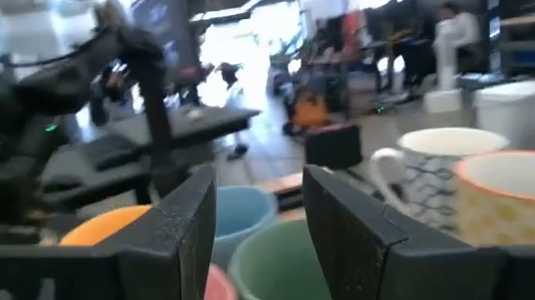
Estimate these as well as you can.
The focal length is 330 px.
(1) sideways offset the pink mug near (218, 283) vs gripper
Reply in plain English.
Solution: Probably 2.0 cm to the left.
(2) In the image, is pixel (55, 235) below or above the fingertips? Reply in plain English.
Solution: In the image, pixel (55, 235) is below the fingertips.
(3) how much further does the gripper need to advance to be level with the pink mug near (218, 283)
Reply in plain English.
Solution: Around 4.5 cm to go.
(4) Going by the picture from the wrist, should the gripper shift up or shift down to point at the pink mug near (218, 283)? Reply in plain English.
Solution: The gripper should go down.
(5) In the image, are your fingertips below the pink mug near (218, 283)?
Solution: No.
